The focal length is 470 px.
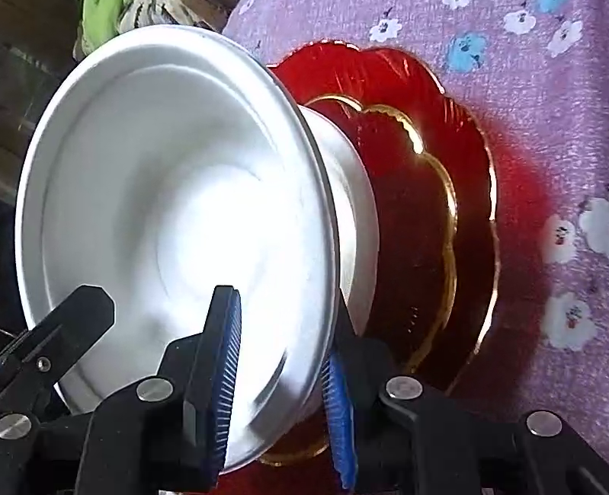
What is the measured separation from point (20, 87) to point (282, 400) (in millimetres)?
3057

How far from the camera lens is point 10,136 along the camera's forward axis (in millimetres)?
2420

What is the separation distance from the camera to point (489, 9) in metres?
0.189

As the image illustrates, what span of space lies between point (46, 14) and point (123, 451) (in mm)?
3214

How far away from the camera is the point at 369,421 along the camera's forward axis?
8.1 cm

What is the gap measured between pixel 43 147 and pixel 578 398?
0.648 ft

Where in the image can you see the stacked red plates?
(421, 203)

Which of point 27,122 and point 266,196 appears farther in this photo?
point 27,122

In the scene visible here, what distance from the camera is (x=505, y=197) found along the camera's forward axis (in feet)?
0.531

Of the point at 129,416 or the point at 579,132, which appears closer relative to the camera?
the point at 129,416

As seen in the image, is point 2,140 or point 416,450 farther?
point 2,140

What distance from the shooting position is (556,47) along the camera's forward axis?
0.162 meters

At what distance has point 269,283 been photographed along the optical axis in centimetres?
14.3

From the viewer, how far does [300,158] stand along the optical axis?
0.311 ft

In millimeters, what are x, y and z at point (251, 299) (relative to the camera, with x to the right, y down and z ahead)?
(-16, 17, 147)

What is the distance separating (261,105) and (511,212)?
106mm

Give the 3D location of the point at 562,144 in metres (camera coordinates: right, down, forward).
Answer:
(0.096, -0.035, 0.152)

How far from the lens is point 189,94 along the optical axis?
131mm

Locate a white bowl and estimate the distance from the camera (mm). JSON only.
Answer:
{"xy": [169, 218], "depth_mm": 161}
